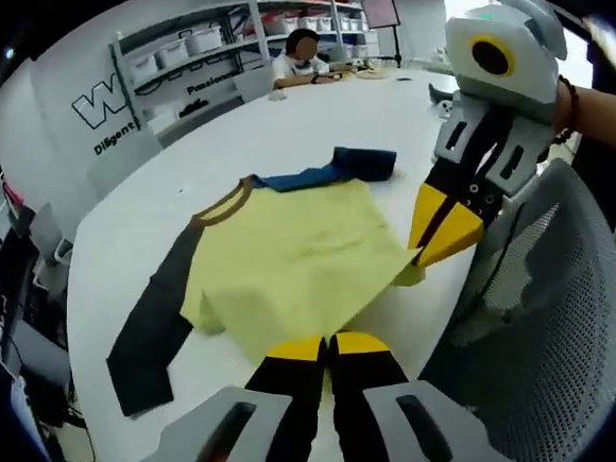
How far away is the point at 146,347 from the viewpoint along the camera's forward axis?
223 mm

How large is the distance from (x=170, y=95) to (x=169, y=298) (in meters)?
2.74

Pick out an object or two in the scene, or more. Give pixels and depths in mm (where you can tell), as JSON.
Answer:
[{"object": "yellow long-sleeved fabric shirt", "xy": [293, 261]}, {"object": "wide white table", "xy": [288, 125], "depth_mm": 648}, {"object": "white counter", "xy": [320, 120], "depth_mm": 630}]

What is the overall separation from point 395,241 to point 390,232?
16 mm

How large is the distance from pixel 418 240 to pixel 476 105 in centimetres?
10.6

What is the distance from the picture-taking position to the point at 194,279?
29.2 cm

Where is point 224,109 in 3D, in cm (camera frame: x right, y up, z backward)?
(-103.6, 148.8, -235.7)

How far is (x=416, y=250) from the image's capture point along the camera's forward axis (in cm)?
12.4

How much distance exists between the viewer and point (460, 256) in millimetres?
239

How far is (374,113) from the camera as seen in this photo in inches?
24.20

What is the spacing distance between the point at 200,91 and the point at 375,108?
255.9cm

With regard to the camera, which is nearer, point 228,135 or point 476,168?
point 476,168

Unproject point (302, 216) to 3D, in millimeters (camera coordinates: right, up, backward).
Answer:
(-9, 23, -341)

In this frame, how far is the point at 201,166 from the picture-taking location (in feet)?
1.89

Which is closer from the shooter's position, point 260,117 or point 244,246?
point 244,246

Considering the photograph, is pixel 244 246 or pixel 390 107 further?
pixel 390 107

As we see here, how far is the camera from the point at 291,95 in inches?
39.39

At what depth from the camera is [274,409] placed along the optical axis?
0.05 m
